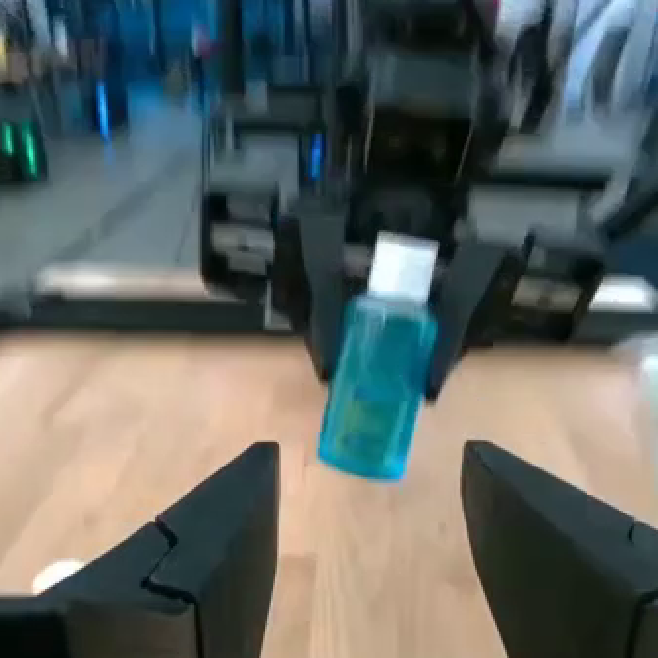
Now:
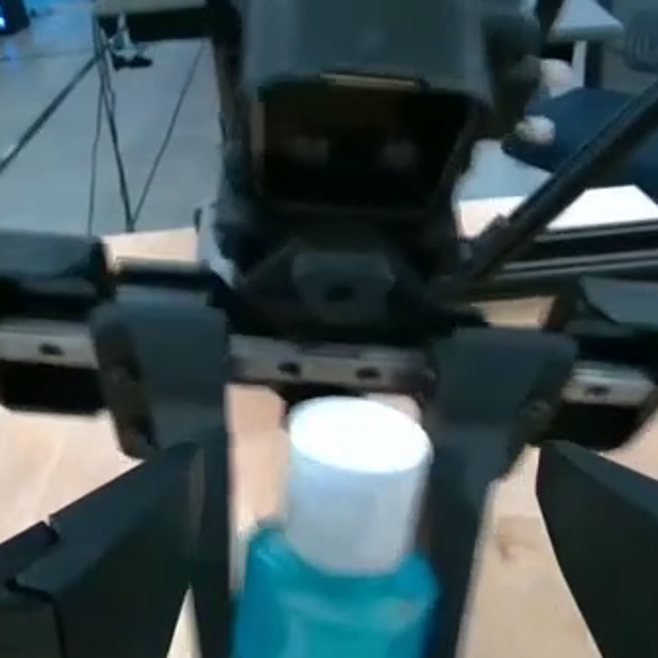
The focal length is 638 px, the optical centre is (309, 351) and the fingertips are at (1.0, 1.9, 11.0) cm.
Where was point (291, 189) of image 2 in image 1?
[382, 165]
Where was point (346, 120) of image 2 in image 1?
[416, 137]
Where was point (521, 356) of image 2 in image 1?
[491, 251]
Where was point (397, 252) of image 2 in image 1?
[436, 202]
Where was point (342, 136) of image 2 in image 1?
[413, 147]
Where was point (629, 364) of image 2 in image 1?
[563, 282]
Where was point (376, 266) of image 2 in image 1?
[424, 202]
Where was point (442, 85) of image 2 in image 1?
[461, 114]
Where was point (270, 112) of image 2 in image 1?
[376, 126]
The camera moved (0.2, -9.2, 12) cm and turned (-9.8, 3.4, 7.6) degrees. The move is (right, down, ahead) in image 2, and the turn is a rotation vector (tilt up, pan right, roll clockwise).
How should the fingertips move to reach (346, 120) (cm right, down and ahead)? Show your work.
Match in image 1: (416, 137)
Lens distortion: small
With the camera's turn undone = (416, 137) rotated by (9.8, -3.4, -7.6) degrees = (345, -2)
Shift in y = -2 - 120 = -122 px
Pixels from centre = -2 - 351 = -353 px
Depth = (focal length · move down - pixels from centre · move ahead) / shift = (638 · (-9.2) - (-353) · 12) / (-122) = (-5869.6 - (-4236)) / (-122) = -1633.6 / (-122) = 13.4 cm
Right of the camera = (x - centre x) · depth / focal length = (346 - 309) · 13.4 / 638 = 0.8 cm
Down from the camera = (y - centre y) · depth / focal length = (120 - 351) · 13.4 / 638 = -4.9 cm
Offset = (right, down, depth) - fingertips = (0.8, -4.9, 13.4) - (1.0, 1.9, 11.0) = (-0.2, -6.8, 2.4) cm
Between the fingers? no
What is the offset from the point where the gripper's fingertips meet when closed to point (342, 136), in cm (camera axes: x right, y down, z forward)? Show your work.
Match in image 1: (413, 147)
Lens distortion: small
With the camera's turn undone = (413, 147) rotated by (9.8, -3.4, -7.6) degrees = (344, 10)
Shift in y = 10 - 136 = -126 px
Pixels from centre = 10 - 351 = -341 px
Depth = (focal length · move down - pixels from centre · move ahead) / shift = (638 · (-9.2) - (-341) · 12) / (-126) = (-5869.6 - (-4092)) / (-126) = -1777.6 / (-126) = 14.1 cm
Right of the camera = (x - centre x) · depth / focal length = (342 - 309) · 14.1 / 638 = 0.7 cm
Down from the camera = (y - centre y) · depth / focal length = (136 - 351) · 14.1 / 638 = -4.8 cm
Offset = (right, down, depth) - fingertips = (0.7, -4.8, 14.1) - (1.0, 1.9, 11.0) = (-0.3, -6.7, 3.1) cm
Between the fingers? no
